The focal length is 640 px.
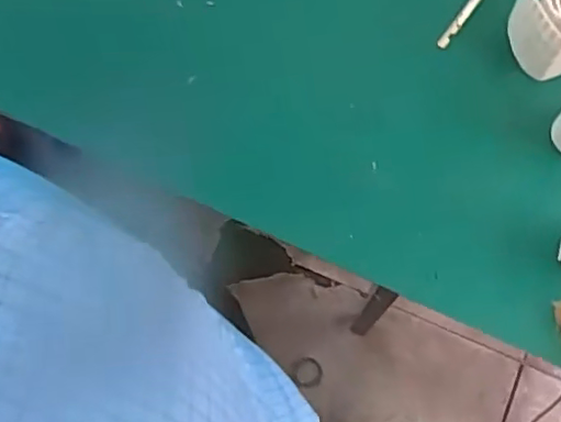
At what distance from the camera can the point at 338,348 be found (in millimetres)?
1118

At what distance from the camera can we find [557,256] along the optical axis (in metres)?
0.42

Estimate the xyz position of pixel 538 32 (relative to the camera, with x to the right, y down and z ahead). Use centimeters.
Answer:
(17.8, -12.2, 43.7)

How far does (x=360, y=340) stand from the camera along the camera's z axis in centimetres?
112.0

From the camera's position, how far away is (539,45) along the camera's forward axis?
0.44 meters

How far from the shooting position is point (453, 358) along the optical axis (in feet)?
3.60

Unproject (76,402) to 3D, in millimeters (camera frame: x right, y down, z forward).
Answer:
(-36, 34, 112)

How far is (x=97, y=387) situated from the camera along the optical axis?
0.12 m

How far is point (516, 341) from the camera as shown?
1.319 ft

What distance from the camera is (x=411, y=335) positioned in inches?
43.98

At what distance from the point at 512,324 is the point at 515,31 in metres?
0.21

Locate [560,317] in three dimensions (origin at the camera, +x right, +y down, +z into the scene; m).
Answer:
(0.185, 0.070, 0.408)

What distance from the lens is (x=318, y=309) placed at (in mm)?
1150
